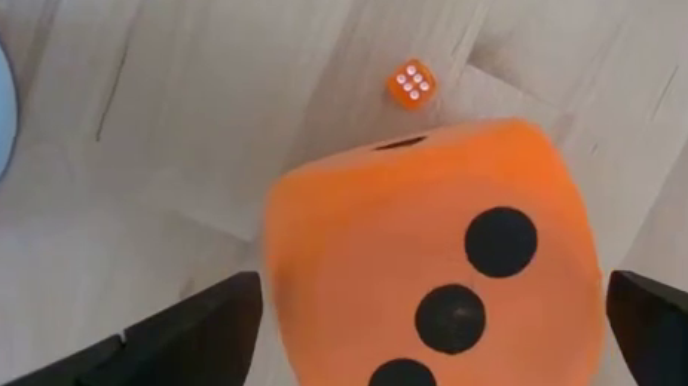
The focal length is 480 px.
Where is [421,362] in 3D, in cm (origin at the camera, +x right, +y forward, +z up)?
(1.9, 11.3, -4.1)

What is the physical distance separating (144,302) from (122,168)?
52 millimetres

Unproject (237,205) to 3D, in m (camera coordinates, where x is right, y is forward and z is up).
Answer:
(-0.040, 0.188, -0.005)

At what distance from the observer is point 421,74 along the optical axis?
17.1cm

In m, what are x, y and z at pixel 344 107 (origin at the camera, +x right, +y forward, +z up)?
(0.001, 0.181, 0.031)

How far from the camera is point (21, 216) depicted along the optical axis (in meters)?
0.19

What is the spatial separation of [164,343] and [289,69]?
126mm

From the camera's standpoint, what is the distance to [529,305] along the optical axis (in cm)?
11.0

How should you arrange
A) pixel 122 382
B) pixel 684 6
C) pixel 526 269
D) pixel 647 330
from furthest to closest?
pixel 684 6 → pixel 526 269 → pixel 647 330 → pixel 122 382

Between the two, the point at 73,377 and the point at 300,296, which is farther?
the point at 300,296

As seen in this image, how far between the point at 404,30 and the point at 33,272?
0.17 metres

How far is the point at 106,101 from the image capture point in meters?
0.18

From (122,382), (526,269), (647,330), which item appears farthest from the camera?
(526,269)

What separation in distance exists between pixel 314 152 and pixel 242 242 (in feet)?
0.15

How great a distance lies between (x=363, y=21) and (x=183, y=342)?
13.4 cm

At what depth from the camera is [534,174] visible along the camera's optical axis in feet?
0.35

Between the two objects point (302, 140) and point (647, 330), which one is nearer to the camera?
point (647, 330)

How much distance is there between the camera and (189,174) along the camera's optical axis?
0.615 ft

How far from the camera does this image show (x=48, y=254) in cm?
19.5

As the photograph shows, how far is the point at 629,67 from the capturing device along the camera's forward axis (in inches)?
6.83

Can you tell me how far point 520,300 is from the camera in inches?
4.32

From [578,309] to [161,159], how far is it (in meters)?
0.15

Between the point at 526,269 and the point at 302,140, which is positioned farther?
the point at 302,140
